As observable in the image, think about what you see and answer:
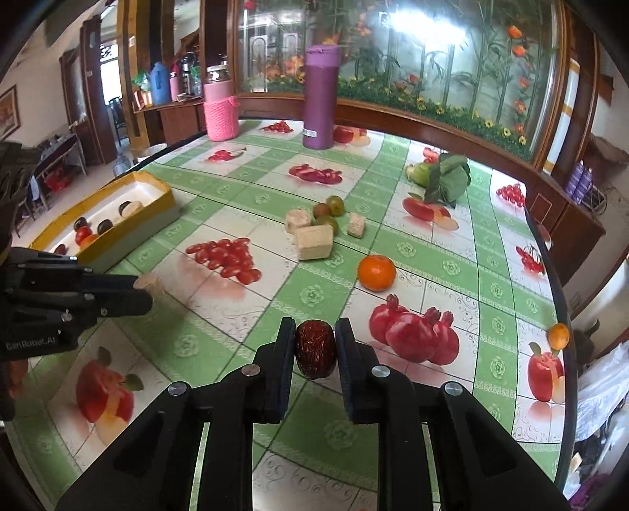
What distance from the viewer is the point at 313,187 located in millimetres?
337

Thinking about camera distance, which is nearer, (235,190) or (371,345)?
(371,345)

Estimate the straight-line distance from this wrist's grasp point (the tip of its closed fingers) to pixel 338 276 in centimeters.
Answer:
10.4

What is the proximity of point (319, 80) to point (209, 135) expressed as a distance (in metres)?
0.291

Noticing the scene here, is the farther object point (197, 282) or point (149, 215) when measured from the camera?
point (149, 215)

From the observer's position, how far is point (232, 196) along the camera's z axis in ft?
1.031

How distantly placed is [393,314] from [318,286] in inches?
2.84

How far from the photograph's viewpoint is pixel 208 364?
0.161 metres

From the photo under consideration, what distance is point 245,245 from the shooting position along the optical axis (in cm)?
24.8

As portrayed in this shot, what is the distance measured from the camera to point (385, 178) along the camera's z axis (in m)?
0.378

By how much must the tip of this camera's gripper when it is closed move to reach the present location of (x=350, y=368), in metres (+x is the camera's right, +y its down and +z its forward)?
(0.013, 0.003, -0.047)

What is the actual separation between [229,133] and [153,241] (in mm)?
354

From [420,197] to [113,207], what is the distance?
1.673 ft

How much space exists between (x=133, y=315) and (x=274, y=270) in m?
0.135

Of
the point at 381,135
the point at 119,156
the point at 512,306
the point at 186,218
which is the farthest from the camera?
the point at 119,156

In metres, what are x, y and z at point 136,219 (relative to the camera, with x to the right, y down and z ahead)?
(-0.202, -0.049, 0.221)

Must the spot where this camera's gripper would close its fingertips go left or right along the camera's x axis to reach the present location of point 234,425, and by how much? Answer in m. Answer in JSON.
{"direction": "left", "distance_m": 0.023}

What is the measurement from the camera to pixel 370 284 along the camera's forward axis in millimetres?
206

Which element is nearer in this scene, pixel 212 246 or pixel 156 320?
pixel 156 320

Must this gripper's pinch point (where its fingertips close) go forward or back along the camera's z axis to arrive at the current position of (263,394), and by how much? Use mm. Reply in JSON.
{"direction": "back", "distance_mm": 58}

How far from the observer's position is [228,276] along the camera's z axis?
220 millimetres

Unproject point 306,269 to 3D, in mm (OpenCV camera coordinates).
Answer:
(-6, 7, 231)

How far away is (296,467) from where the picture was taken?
0.114m

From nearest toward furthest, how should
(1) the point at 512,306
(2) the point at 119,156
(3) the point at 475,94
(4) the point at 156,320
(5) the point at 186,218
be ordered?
(4) the point at 156,320 < (1) the point at 512,306 < (5) the point at 186,218 < (3) the point at 475,94 < (2) the point at 119,156

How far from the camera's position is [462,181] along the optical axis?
30.5 centimetres

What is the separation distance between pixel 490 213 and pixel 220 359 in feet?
1.501

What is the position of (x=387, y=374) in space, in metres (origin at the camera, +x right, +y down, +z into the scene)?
(0.026, 0.039, 0.075)
